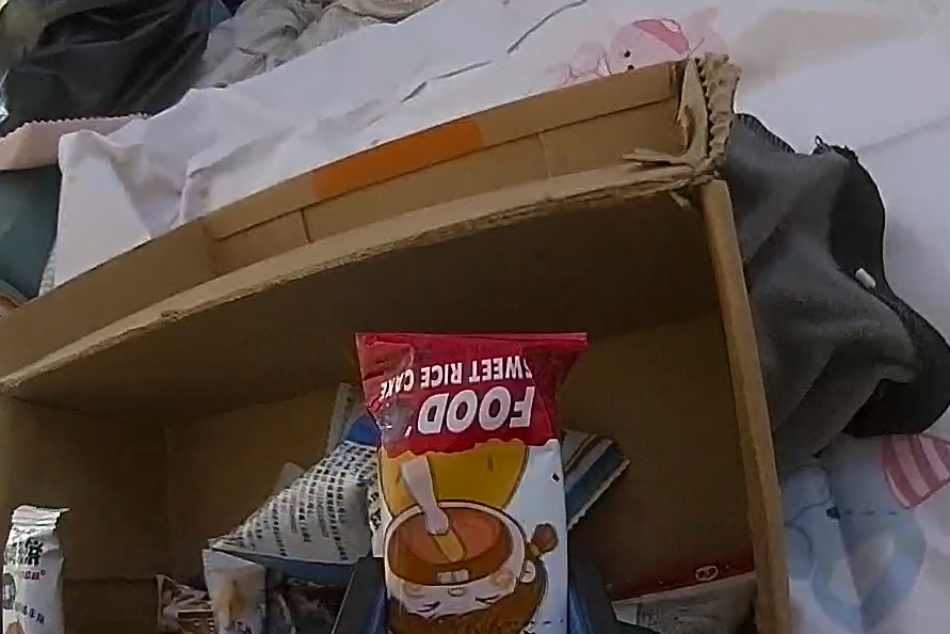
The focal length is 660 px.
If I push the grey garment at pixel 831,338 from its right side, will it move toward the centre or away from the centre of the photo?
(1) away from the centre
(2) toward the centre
2
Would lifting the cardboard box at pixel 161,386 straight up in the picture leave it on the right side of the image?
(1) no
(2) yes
1
